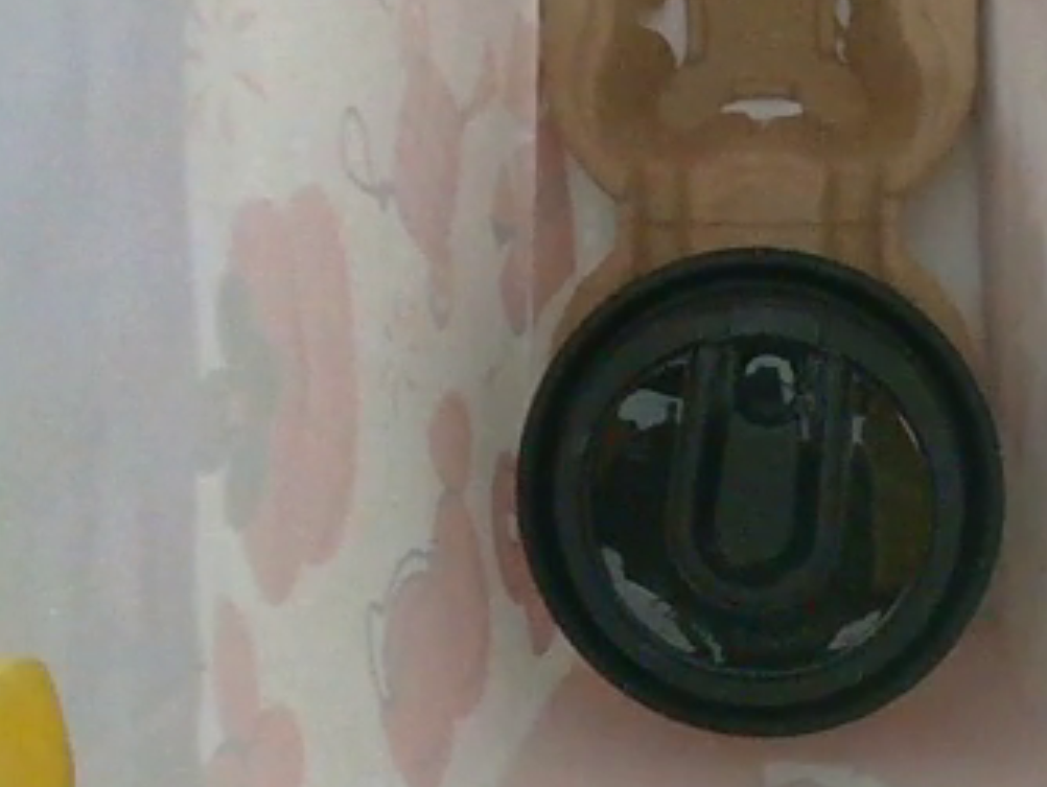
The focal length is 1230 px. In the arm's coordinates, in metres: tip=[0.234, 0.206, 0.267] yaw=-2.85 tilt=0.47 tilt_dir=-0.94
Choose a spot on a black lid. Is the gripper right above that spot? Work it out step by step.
Black lid: pixel (763, 478)
Going straight down, the gripper lands at: (743, 448)
Error right in the picture ≈ 0.004 m
Error up in the picture ≈ -0.005 m
Picture right, in the arm's axes = (cos(yaw), sin(yaw)) = (cos(-2.85), sin(-2.85)) = (-0.958, -0.287)
Picture up, in the arm's axes = (-sin(yaw), cos(yaw)) = (0.287, -0.958)
Move = error right · picture right + error up · picture up = 0.004 · (-0.958, -0.287) + (-0.005) · (0.287, -0.958) = (-0.005, 0.004) m
Goal = tip + move = (0.234, 0.206) + (-0.005, 0.004) = (0.229, 0.210) m
Distance to move = √((-0.005)² + 0.004²) = 0.006 m
Lined up (within 0.02 m)? 0.006 < 0.02, so yes
